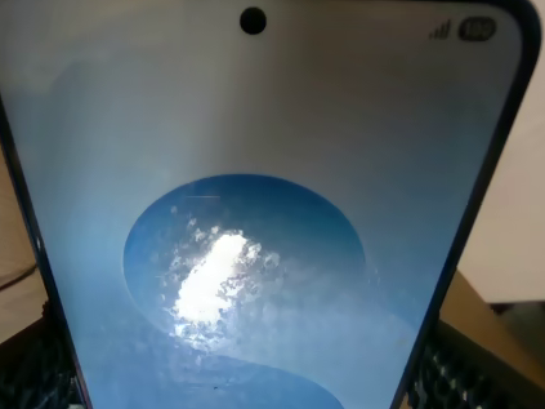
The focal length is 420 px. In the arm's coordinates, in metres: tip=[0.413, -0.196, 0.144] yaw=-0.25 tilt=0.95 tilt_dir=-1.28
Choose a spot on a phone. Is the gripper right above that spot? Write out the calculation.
Phone: pixel (254, 120)
Spot straight below the gripper: (240, 338)
Error right in the picture ≈ 0.020 m
Error up in the picture ≈ 0.044 m
Picture right, in the arm's axes = (cos(yaw), sin(yaw)) = (cos(-0.25), sin(-0.25)) = (0.969, -0.247)
Picture up, in the arm's axes = (-sin(yaw), cos(yaw)) = (0.247, 0.969)
Move = error right × picture right + error up × picture up = 0.020 × (0.969, -0.247) + 0.044 × (0.247, 0.969) = (0.030, 0.038) m
Target = tip + move = (0.413, -0.196) + (0.030, 0.038) = (0.443, -0.158) m
Distance to move = √(0.030² + 0.038²) = 0.048 m
Lined up (within 0.02 m)? 0.048 ≥ 0.02, so no
